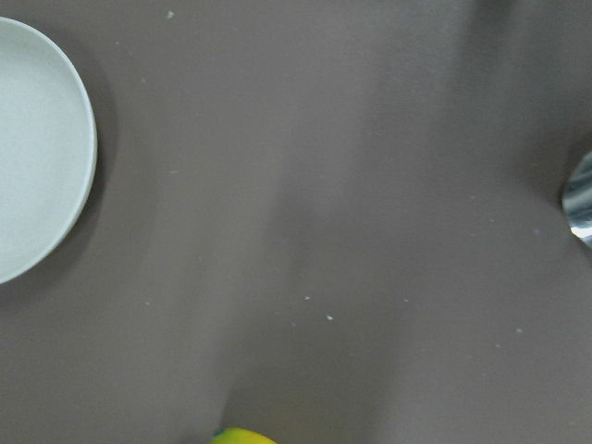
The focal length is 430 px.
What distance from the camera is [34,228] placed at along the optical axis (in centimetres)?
32.1

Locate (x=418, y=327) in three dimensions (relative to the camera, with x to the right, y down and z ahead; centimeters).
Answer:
(8.0, 7.0, 28.1)

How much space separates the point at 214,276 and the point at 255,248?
3.6cm

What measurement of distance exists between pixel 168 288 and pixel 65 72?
178mm

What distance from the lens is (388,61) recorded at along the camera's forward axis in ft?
0.946

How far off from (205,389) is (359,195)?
17.3 centimetres

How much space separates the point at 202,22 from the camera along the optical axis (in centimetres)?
30.9

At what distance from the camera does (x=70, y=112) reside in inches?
12.61

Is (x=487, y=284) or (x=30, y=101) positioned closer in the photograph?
(x=487, y=284)

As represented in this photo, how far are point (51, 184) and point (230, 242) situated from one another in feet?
0.483

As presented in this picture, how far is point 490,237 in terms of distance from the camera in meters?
0.275

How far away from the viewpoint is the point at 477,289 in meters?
0.276

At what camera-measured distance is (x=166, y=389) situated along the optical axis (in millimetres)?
305

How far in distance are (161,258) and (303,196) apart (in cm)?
11.2

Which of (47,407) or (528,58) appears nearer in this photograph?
(528,58)

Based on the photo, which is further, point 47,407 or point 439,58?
point 47,407

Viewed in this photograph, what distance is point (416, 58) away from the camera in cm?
28.6

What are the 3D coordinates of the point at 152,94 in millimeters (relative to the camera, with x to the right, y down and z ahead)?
(-106, -92, 314)

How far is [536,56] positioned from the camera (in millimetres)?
275

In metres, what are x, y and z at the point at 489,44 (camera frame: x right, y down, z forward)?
(0.126, -0.115, 0.279)

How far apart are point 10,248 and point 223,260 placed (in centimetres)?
16.3
